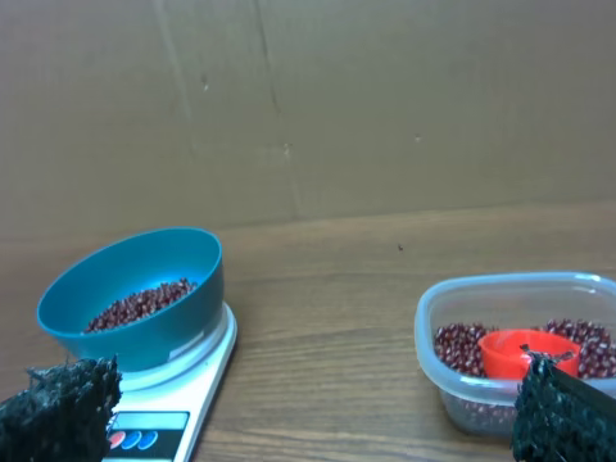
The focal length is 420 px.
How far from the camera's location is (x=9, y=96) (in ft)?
2.176

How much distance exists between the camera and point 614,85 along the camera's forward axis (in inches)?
19.52

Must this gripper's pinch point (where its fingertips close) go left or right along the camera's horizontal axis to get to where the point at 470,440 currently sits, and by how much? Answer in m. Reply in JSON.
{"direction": "right", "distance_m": 0.115}

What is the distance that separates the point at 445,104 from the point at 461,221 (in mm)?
161

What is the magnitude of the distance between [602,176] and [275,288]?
1.519 feet

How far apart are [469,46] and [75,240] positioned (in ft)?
2.340

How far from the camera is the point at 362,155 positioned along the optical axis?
0.600m

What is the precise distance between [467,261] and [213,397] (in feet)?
1.047

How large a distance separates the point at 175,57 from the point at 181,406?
1.520 feet

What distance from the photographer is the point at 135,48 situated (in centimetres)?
59.1

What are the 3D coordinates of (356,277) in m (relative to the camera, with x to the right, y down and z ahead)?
(0.059, 0.056, 0.502)

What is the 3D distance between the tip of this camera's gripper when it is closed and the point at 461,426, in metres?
0.255

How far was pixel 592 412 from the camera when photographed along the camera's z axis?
70 millimetres

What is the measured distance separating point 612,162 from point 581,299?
1.047ft

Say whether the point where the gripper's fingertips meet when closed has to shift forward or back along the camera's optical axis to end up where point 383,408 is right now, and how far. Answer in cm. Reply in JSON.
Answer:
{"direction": "forward", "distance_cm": 24.0}

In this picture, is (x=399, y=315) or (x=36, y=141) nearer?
(x=399, y=315)

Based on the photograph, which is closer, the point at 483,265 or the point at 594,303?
the point at 594,303

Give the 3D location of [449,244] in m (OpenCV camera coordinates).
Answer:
(0.183, 0.017, 0.529)

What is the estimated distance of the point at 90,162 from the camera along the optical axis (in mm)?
691

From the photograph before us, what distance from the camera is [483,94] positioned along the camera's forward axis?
1.741ft

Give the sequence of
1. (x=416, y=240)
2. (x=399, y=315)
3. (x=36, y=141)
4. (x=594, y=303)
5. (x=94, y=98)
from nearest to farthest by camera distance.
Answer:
(x=594, y=303), (x=399, y=315), (x=416, y=240), (x=94, y=98), (x=36, y=141)

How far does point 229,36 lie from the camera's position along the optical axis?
0.560 meters

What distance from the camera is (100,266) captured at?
0.445m

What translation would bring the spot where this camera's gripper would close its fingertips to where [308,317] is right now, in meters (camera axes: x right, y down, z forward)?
(-0.002, 0.059, 0.357)

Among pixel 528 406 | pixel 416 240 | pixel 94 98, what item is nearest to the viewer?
pixel 528 406

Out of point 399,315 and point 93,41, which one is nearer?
point 399,315

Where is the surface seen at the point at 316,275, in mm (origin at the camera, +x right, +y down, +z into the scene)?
(11, 55, 523)
